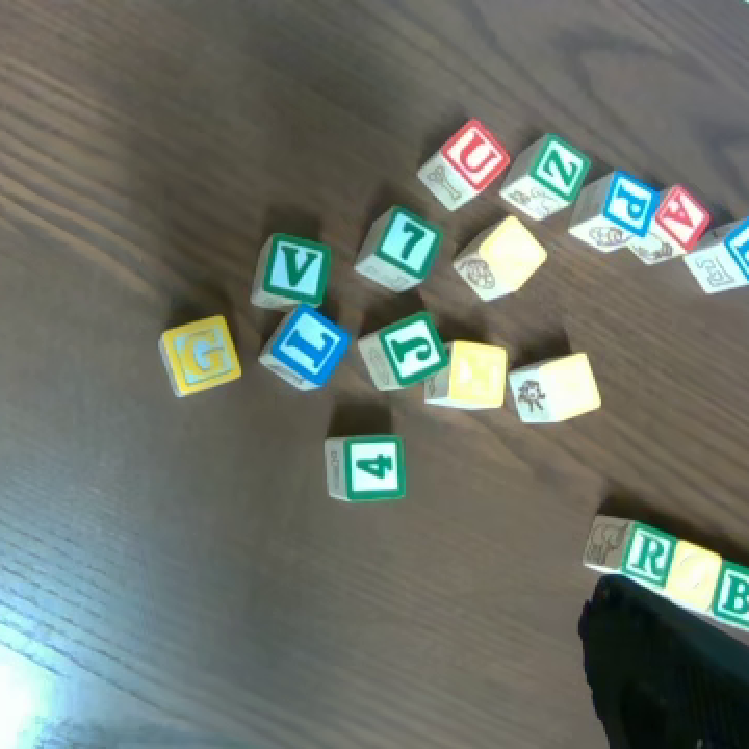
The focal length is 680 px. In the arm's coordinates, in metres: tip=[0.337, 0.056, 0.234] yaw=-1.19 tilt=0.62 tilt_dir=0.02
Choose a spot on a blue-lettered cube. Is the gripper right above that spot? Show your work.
Blue-lettered cube: at (302, 354)
Spot straight below the gripper: (154, 500)
Gap right in the picture ≈ 0.065 m
Gap up in the picture ≈ 0.070 m
Picture right, in the arm's axes = (cos(yaw), sin(yaw)) = (cos(-1.19), sin(-1.19)) = (0.372, -0.928)
Picture up, in the arm's axes = (-sin(yaw), cos(yaw)) = (0.928, 0.372)
Move = gap right * picture right + gap up * picture up = 0.065 * (0.372, -0.928) + 0.070 * (0.928, 0.372) = (0.089, -0.034) m
Target = tip + move = (0.337, 0.056) + (0.089, -0.034) = (0.426, 0.022) m
Distance to move = sqrt(0.089^2 + (-0.034)^2) = 0.095 m
Lined up (within 0.02 m)? 0.095 >= 0.02, so no
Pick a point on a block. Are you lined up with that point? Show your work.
Block: at (469, 163)
Spot straight below the gripper: (154, 500)
Gap right in the picture ≈ 0.153 m
Gap up in the picture ≈ 0.173 m
Picture right, in the arm's axes = (cos(yaw), sin(yaw)) = (cos(-1.19), sin(-1.19)) = (0.372, -0.928)
Picture up, in the arm's axes = (-sin(yaw), cos(yaw)) = (0.928, 0.372)
Move = gap right * picture right + gap up * picture up = 0.153 * (0.372, -0.928) + 0.173 * (0.928, 0.372) = (0.217, -0.078) m
Target = tip + move = (0.337, 0.056) + (0.217, -0.078) = (0.554, -0.022) m
Distance to move = sqrt(0.217^2 + (-0.078)^2) = 0.231 m
Lined up (within 0.02 m)? 0.231 >= 0.02, so no
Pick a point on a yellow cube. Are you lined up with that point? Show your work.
Yellow cube: at (502, 259)
Spot straight below the gripper: (154, 500)
Gap right in the picture ≈ 0.171 m
Gap up in the picture ≈ 0.124 m
Picture right, in the arm's axes = (cos(yaw), sin(yaw)) = (cos(-1.19), sin(-1.19)) = (0.372, -0.928)
Picture up, in the arm's axes = (-sin(yaw), cos(yaw)) = (0.928, 0.372)
Move = gap right * picture right + gap up * picture up = 0.171 * (0.372, -0.928) + 0.124 * (0.928, 0.372) = (0.179, -0.113) m
Target = tip + move = (0.337, 0.056) + (0.179, -0.113) = (0.516, -0.057) m
Distance to move = sqrt(0.179^2 + (-0.113)^2) = 0.212 m
Lined up (within 0.02 m)? 0.212 >= 0.02, so no
